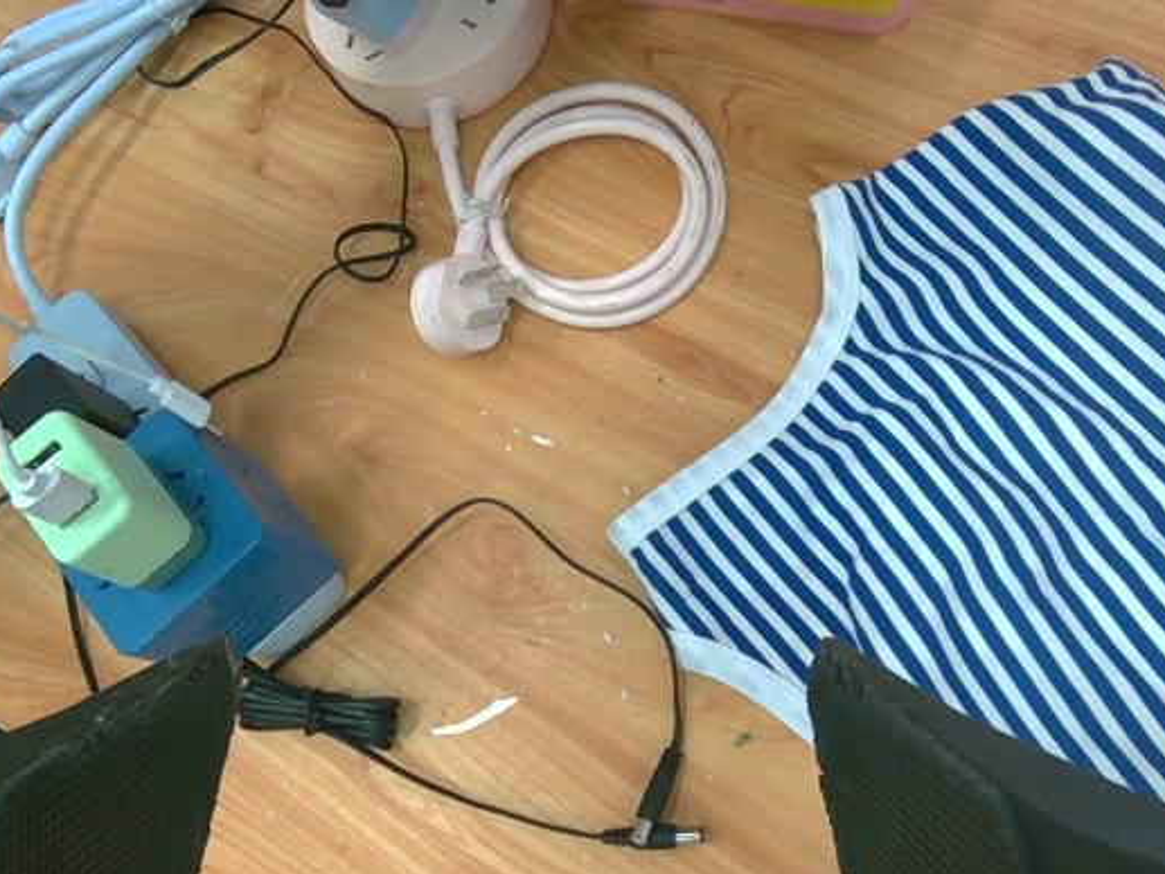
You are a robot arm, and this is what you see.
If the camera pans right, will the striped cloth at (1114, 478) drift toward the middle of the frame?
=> yes
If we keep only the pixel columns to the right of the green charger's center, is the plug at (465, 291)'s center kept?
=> yes
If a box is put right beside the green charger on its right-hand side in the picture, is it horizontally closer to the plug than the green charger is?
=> yes
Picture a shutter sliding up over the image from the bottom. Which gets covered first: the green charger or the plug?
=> the green charger
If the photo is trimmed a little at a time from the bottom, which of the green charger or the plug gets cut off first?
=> the green charger
